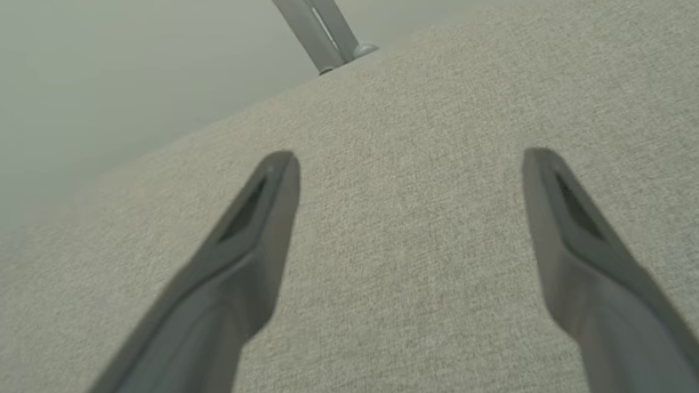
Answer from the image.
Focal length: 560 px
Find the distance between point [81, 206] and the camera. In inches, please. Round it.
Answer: Point [81, 206] sits about 19 in away.
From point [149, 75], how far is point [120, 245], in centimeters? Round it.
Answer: My estimate is 38 cm.
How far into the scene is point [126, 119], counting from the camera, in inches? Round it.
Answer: Point [126, 119] sits about 30 in away.
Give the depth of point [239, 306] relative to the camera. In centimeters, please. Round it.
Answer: The camera is 9 cm from point [239, 306].
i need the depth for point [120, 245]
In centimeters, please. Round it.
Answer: Somewhere near 40 cm.
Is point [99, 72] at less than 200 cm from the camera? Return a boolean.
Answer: true
